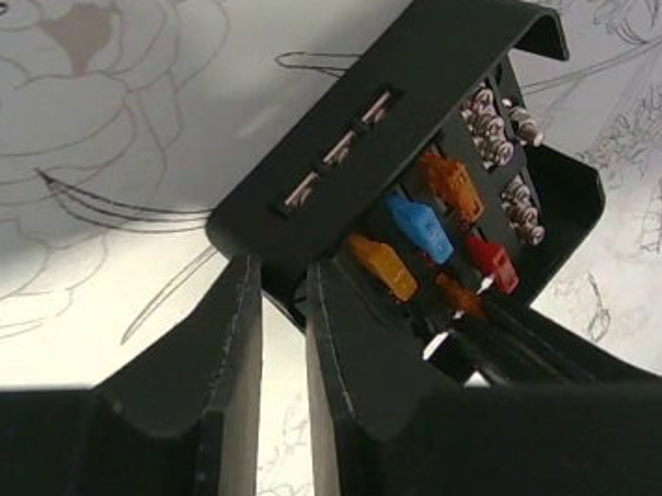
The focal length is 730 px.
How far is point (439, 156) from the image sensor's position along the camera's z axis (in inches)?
6.58

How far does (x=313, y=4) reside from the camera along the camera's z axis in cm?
15.6

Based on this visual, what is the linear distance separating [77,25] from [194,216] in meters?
0.052

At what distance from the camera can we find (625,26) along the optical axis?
0.244m

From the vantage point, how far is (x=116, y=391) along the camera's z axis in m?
0.081

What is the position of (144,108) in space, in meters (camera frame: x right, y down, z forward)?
(-0.037, -0.028, 0.141)

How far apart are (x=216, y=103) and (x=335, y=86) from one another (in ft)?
0.102

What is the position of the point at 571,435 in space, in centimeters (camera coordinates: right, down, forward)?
(1.1, 0.8, 3.4)

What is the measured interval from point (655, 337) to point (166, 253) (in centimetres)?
33.1

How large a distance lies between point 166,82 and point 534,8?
81mm

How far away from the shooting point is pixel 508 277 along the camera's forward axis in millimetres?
197

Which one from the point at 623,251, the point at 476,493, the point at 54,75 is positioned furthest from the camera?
the point at 623,251

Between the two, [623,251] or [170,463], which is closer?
[170,463]

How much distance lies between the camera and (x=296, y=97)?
0.542 feet

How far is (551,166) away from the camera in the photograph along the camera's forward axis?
8.20 inches

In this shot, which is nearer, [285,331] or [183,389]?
[183,389]

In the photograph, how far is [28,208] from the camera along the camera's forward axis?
13.5 cm

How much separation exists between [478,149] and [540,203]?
0.155 ft

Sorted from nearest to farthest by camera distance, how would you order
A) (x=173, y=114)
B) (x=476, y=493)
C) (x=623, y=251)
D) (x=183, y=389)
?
(x=476, y=493)
(x=183, y=389)
(x=173, y=114)
(x=623, y=251)

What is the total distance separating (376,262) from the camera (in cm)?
16.2

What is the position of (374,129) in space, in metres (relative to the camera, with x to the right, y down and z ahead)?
(0.009, -0.026, 0.158)

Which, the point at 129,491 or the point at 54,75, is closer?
the point at 129,491
